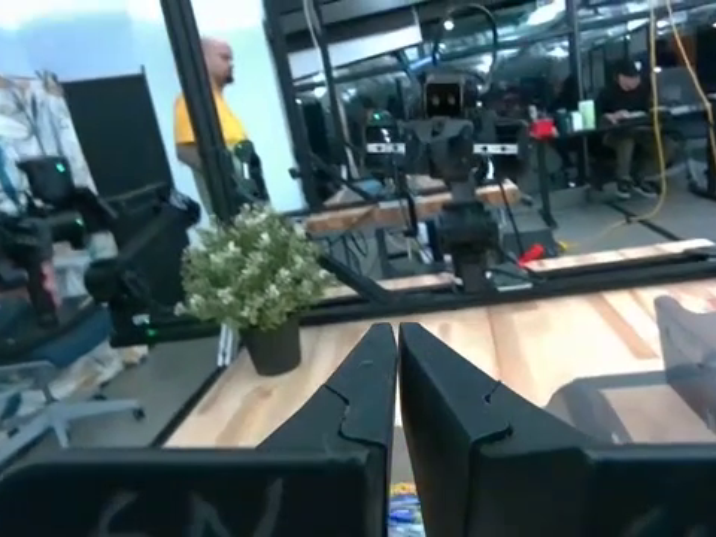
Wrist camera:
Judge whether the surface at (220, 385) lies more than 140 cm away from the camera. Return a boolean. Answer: False
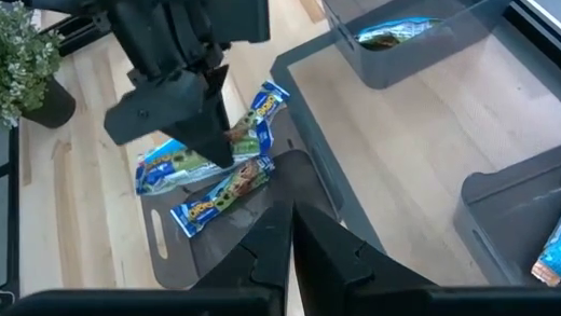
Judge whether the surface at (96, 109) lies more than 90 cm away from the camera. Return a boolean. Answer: False
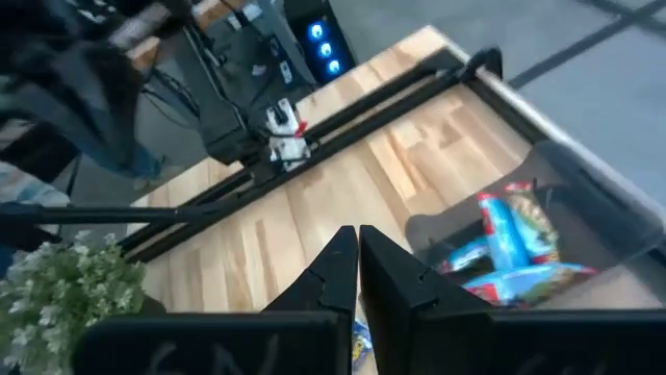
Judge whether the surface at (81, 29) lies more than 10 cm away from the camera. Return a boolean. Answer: True
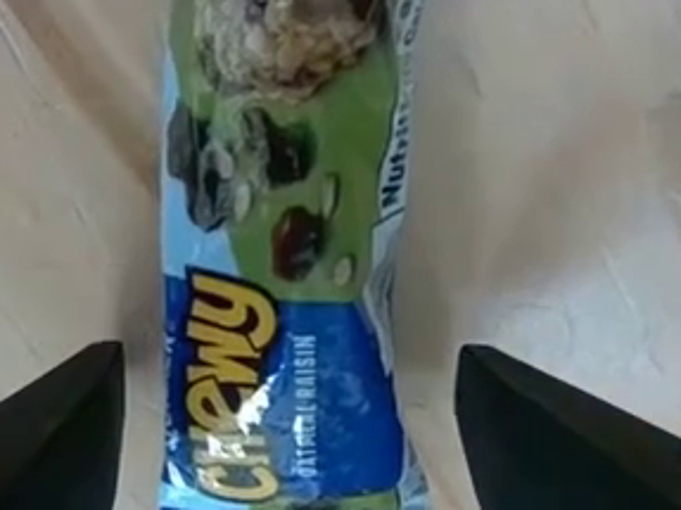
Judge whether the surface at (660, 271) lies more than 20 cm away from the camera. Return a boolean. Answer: False
